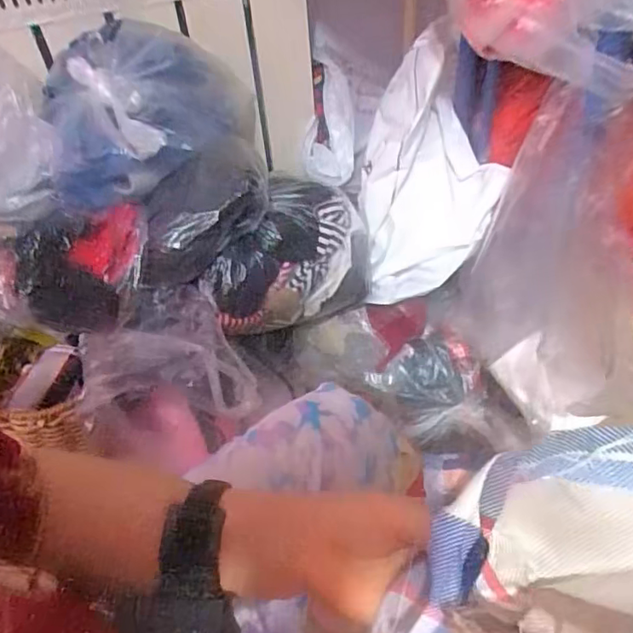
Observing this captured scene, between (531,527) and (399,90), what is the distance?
0.688 m

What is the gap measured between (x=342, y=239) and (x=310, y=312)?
0.352 feet

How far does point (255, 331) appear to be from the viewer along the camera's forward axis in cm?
73.9

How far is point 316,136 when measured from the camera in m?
0.873

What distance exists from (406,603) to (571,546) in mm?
97

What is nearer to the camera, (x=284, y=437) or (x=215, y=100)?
(x=284, y=437)

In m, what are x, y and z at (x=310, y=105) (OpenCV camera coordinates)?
(-0.009, -0.313, 0.831)

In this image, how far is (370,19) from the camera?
78.3cm

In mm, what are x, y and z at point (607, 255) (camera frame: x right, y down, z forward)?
(343, -72, 651)

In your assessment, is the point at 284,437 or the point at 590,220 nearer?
the point at 284,437

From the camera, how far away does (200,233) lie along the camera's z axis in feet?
2.018

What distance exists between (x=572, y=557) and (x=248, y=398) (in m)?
0.391

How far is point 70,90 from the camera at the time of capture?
644mm

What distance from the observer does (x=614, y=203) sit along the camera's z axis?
0.641 meters

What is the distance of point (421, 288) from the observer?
31.32 inches

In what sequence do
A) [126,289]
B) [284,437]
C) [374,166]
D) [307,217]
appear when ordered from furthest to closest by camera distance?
[374,166] → [307,217] → [126,289] → [284,437]

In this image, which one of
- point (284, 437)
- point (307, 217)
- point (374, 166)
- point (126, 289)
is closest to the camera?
point (284, 437)

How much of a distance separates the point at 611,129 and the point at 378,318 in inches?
14.89

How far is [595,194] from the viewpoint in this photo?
0.627 m

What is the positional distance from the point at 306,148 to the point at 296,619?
2.146 feet

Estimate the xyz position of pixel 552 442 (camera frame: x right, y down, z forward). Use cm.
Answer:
(11.6, 6.2, 27.0)

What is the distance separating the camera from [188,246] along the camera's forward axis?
0.619m

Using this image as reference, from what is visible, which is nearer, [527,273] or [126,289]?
[126,289]
